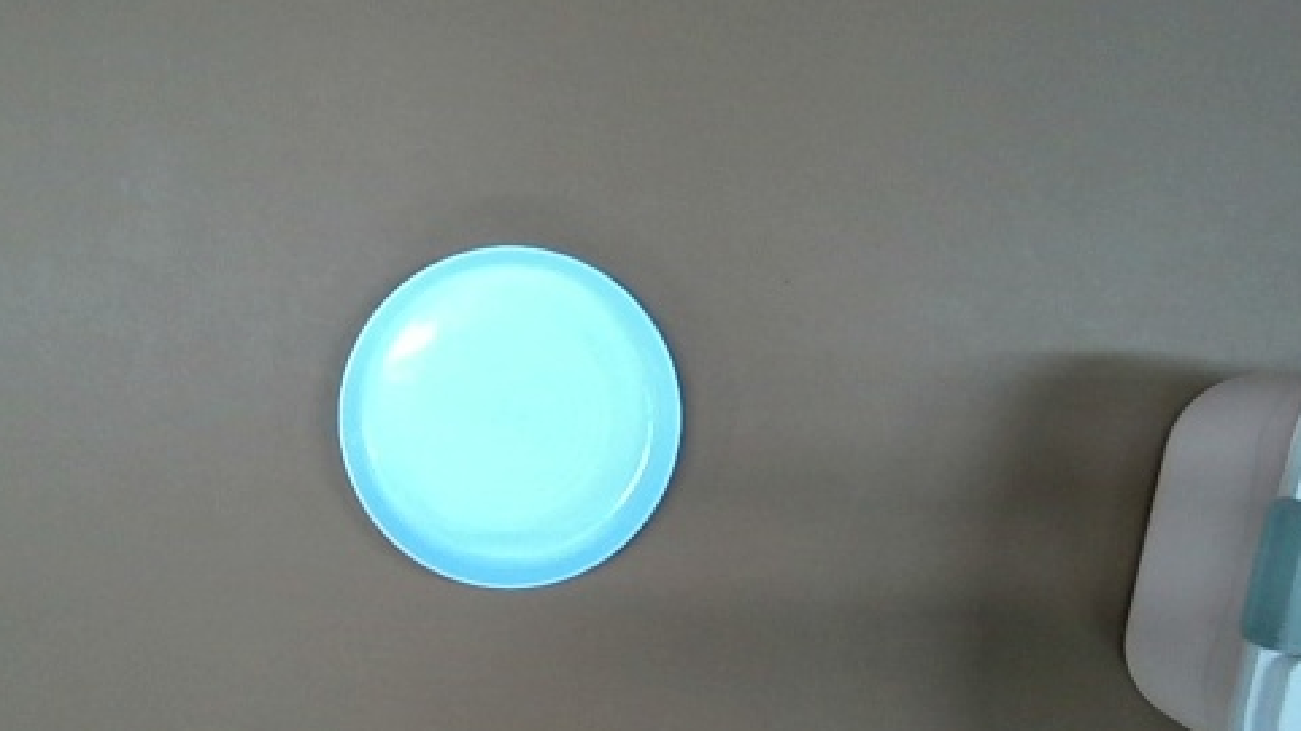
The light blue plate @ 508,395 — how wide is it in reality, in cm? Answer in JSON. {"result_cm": 18.5}
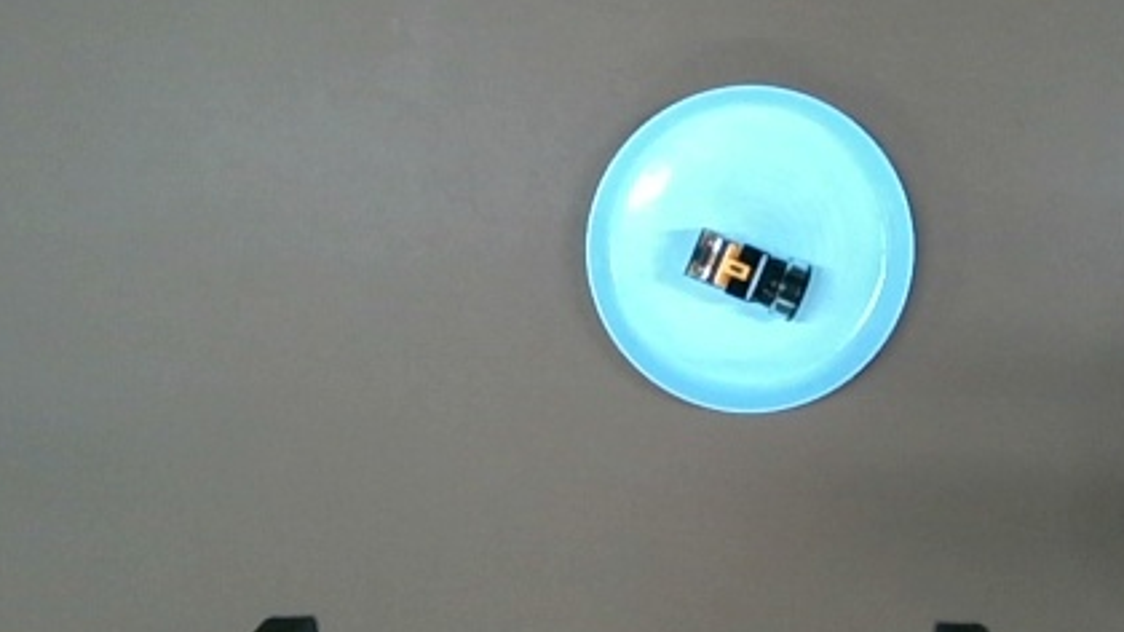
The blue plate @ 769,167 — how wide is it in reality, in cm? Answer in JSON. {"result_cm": 18.6}
